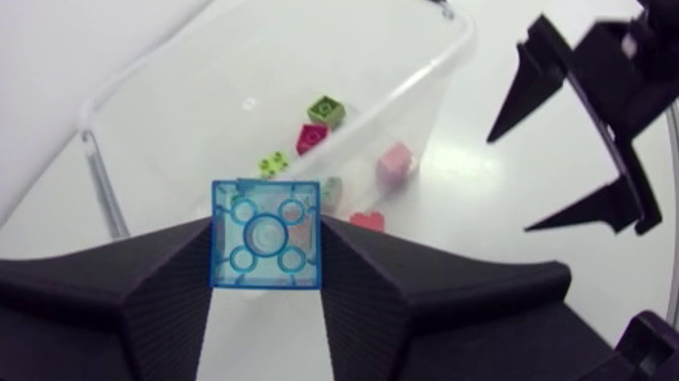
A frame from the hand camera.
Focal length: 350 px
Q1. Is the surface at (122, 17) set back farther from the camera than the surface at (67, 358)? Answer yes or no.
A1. yes

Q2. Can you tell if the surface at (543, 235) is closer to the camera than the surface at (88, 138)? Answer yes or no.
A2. no

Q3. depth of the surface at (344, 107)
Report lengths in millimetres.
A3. around 417 mm

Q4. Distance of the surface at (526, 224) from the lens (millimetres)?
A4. around 327 mm

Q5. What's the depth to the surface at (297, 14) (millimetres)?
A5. around 334 mm

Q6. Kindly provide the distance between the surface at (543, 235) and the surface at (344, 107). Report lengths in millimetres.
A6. around 276 mm

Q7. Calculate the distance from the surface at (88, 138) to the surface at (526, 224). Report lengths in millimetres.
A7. around 415 mm

